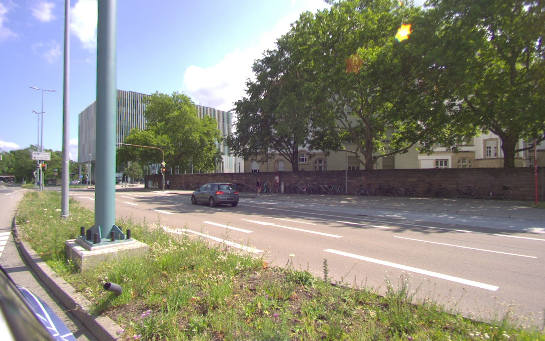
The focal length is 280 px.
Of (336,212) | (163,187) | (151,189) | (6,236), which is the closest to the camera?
(6,236)

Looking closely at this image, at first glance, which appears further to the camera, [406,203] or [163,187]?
[163,187]

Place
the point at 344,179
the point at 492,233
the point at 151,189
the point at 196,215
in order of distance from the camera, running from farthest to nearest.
1. the point at 151,189
2. the point at 344,179
3. the point at 196,215
4. the point at 492,233

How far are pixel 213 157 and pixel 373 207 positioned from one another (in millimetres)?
38422

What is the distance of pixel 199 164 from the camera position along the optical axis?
5158 centimetres

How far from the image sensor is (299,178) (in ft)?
94.3

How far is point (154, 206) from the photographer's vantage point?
18.0m

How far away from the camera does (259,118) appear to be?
1000 inches

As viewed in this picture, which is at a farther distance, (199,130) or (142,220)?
(199,130)

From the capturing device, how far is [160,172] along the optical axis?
127 feet

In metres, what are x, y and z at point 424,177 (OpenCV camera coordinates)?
(12.26, 0.61, 22.18)

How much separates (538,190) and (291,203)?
53.6 feet

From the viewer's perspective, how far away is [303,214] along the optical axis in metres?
14.2

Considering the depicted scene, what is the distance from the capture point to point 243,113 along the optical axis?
27.2 metres

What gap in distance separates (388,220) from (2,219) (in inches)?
611

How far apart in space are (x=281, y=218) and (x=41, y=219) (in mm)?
8435

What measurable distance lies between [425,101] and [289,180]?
15.6m

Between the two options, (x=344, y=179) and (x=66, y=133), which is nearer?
(x=66, y=133)

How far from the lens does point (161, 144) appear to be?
40049 mm

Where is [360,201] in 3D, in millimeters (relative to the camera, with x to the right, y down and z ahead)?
(6538, 2182, 19996)

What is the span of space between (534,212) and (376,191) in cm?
1162

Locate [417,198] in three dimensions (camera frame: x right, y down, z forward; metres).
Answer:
(11.27, 2.12, 21.40)

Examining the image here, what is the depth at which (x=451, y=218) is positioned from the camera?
1276cm
